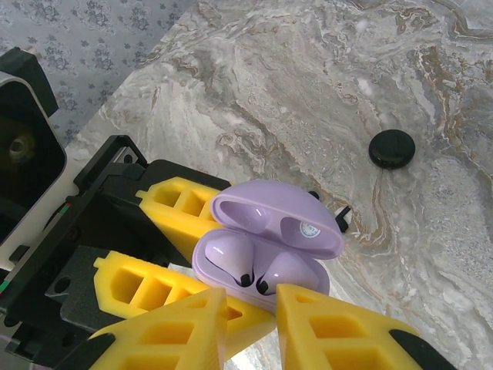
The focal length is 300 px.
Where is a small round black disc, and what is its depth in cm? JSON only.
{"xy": [391, 147], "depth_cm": 34.2}
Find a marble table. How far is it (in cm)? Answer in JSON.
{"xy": [323, 92], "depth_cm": 42.6}
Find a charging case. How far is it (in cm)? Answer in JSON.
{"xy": [323, 279], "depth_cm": 10.2}
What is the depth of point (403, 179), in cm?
34.3
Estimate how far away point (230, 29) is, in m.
0.553
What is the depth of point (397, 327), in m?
0.063
